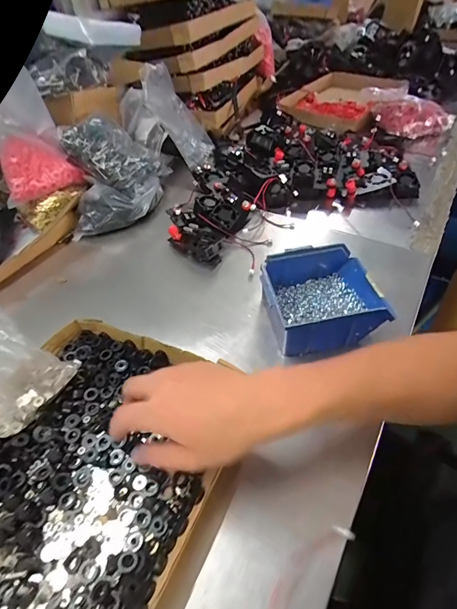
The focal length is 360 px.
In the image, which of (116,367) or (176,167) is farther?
(176,167)

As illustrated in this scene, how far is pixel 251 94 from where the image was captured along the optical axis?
1.004 m

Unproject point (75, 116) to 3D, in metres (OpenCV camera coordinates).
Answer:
(-0.280, -0.346, 0.657)

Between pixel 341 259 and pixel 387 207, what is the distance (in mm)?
236

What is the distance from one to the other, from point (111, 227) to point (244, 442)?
47.3 cm

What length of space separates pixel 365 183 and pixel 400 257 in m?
0.182

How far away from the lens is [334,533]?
1.016ft

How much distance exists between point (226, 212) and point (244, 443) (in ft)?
1.357

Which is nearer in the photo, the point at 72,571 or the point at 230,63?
the point at 72,571

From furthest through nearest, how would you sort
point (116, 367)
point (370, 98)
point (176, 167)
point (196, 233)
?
point (370, 98), point (176, 167), point (196, 233), point (116, 367)

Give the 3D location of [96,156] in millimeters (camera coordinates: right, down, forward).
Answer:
(-226, -254, 614)

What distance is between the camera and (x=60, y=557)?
0.304 m

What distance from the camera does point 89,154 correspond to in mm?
612

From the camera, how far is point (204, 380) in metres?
0.282

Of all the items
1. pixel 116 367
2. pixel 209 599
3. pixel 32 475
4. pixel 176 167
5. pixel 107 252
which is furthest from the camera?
pixel 176 167

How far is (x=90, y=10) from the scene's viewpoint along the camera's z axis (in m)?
0.782

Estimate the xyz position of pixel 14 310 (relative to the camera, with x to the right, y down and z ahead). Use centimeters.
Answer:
(-36.0, 1.0, 60.1)

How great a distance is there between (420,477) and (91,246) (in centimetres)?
62.7

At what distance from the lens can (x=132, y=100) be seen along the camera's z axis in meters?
0.659

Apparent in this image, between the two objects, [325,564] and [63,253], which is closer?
[325,564]

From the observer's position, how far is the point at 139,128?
718 mm

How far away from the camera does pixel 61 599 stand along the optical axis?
11.25 inches

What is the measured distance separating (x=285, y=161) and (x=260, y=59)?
0.542m
